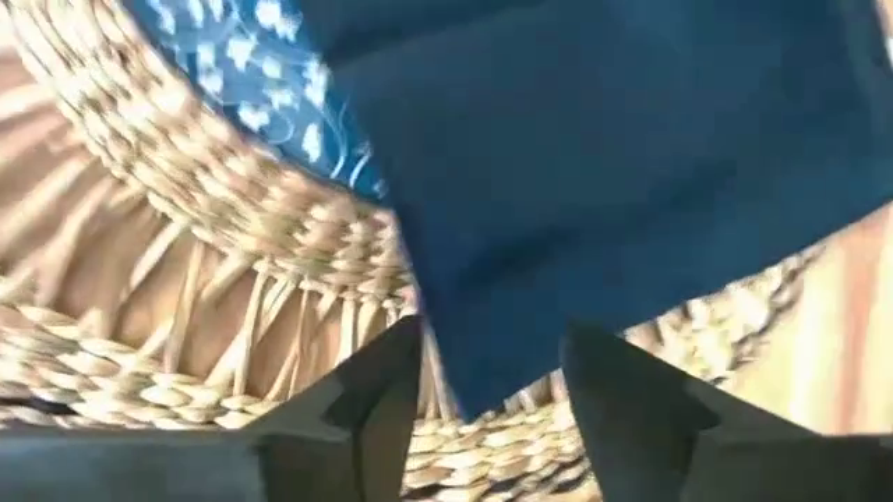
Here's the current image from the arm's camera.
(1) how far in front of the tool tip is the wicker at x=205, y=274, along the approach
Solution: 18 mm forward.
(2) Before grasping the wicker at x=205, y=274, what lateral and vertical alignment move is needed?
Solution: Needs 77 mm left and 8 mm up to point at the wicker at x=205, y=274.
